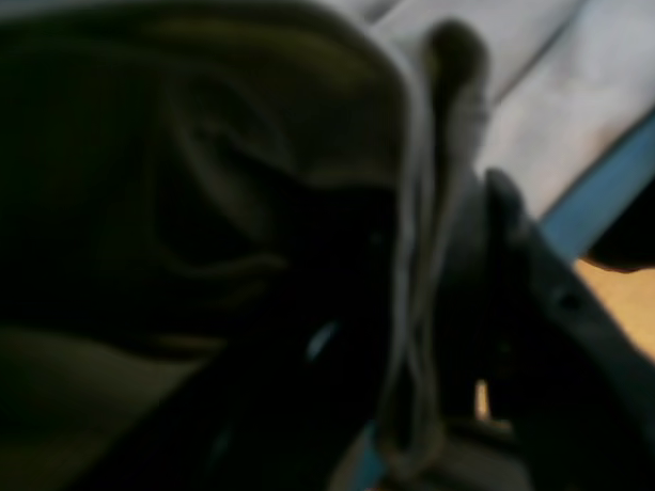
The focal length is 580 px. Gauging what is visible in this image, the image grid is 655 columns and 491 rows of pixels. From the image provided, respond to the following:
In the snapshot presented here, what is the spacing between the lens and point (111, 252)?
0.508ft

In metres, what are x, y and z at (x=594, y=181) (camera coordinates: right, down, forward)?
(0.109, -0.026, 0.223)

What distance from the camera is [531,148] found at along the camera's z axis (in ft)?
0.68

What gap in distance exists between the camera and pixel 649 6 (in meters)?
0.23

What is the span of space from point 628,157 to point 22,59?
21.2 centimetres

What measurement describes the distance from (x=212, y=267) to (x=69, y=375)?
4.1cm

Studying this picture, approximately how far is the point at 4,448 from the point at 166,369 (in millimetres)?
37

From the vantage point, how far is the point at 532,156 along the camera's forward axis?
0.681 ft

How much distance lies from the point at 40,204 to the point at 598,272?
1.19 m

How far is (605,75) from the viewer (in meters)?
0.22

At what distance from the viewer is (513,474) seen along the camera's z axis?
0.26 m

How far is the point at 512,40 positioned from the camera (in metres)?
0.20

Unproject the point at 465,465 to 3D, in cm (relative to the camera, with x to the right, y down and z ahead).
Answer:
(6.9, 11.0, 27.9)

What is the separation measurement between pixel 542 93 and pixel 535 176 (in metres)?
0.03

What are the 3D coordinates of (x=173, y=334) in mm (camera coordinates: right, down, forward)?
(-38, 23, 160)

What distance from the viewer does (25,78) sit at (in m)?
0.15

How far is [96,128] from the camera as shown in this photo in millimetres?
148

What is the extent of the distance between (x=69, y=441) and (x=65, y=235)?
49 mm
